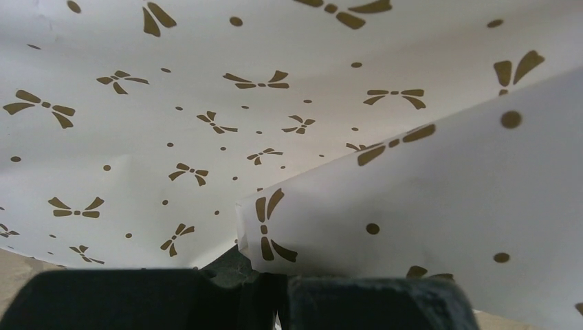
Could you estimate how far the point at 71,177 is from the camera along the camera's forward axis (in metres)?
0.181

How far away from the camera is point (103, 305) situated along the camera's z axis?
31mm

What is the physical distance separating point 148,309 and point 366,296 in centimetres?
2.3

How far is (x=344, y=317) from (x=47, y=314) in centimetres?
3.0

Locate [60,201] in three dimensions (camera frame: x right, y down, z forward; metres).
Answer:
(-0.147, 0.021, 0.183)

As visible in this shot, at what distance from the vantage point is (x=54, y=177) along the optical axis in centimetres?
18.0

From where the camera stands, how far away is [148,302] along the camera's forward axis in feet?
0.101

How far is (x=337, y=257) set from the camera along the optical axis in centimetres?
8.0

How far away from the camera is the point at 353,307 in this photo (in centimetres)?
3.1

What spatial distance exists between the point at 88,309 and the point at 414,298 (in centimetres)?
3.4

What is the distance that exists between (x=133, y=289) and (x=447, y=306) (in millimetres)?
34

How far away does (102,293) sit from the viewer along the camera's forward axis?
3.1 cm

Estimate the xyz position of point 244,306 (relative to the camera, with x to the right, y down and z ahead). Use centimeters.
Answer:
(-0.8, 2.2, 4.8)

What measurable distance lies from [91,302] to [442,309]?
0.037 metres

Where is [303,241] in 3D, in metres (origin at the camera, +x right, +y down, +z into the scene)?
(0.002, 0.021, 0.084)

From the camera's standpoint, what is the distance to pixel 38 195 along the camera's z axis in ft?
0.599

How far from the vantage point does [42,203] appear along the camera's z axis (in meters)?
0.183
